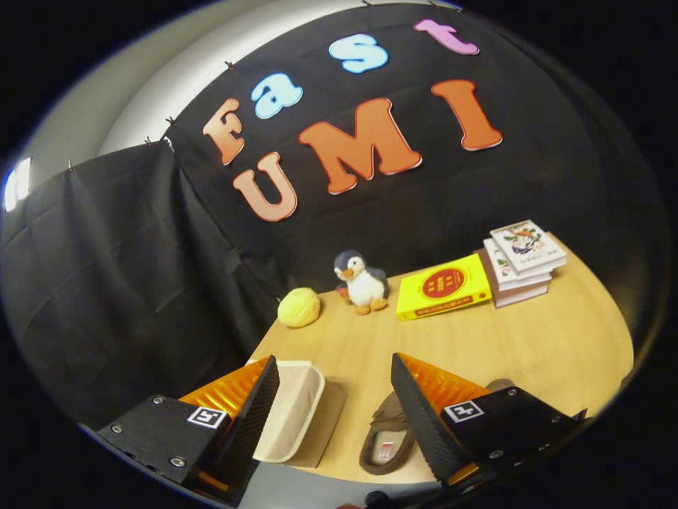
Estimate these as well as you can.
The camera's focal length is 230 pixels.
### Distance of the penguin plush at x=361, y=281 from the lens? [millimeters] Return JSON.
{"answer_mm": 749}

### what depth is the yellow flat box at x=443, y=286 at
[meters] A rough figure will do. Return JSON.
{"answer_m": 0.60}

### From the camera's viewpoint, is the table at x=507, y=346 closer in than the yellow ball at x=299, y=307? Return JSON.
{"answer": true}

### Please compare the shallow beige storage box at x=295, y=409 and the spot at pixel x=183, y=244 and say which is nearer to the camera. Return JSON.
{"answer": "shallow beige storage box at x=295, y=409"}

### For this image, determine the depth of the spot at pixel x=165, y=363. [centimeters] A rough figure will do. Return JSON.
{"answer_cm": 67}

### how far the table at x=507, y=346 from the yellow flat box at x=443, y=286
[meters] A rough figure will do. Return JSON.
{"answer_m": 0.28}

